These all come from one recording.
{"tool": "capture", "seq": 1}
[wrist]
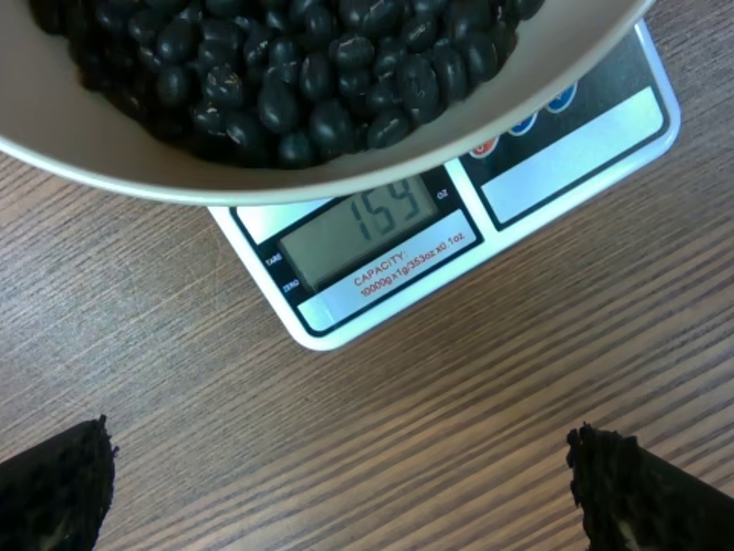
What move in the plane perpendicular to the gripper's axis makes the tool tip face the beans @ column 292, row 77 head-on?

0.7 inches left, 2.4 inches up

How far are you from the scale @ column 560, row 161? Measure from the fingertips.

4.8 inches

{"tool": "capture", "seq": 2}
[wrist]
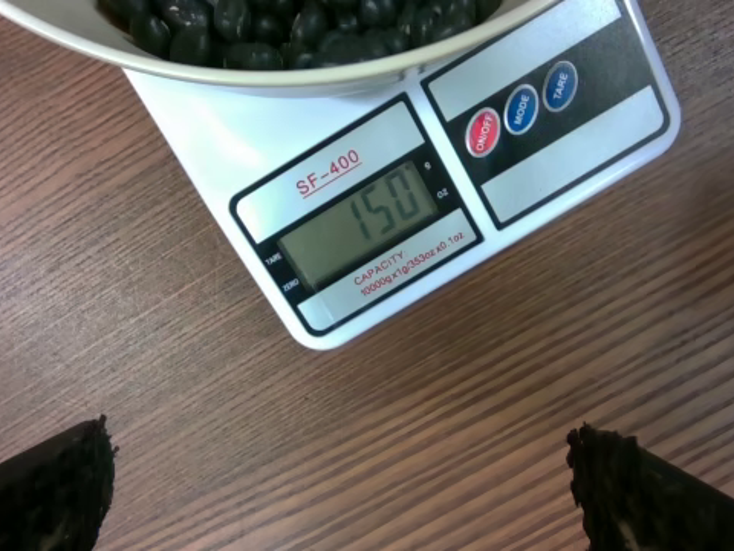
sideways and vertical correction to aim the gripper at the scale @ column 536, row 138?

2.4 inches right, 1.6 inches up

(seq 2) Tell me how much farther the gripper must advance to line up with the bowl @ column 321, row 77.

0.5 inches

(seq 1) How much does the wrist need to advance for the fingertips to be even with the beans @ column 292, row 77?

3.1 inches

